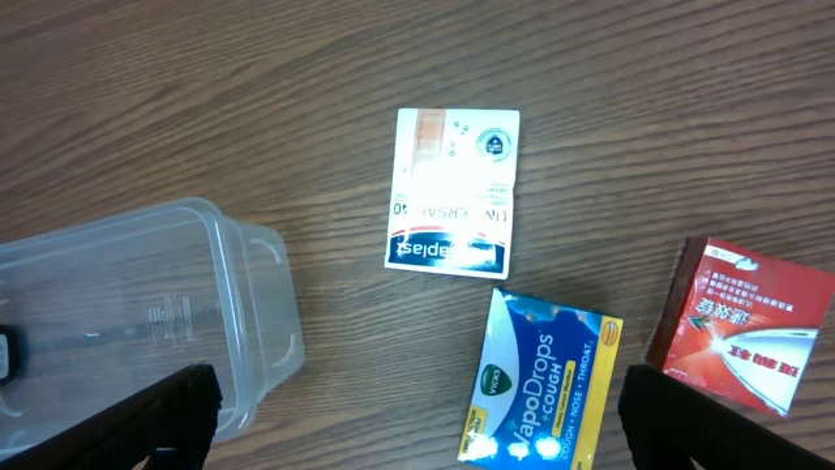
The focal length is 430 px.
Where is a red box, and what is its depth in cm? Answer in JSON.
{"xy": [746, 307], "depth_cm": 24.4}
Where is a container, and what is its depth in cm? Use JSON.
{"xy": [146, 293], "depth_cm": 34.8}
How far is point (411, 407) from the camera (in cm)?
30.5
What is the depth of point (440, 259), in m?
0.270
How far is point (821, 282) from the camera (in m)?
0.238
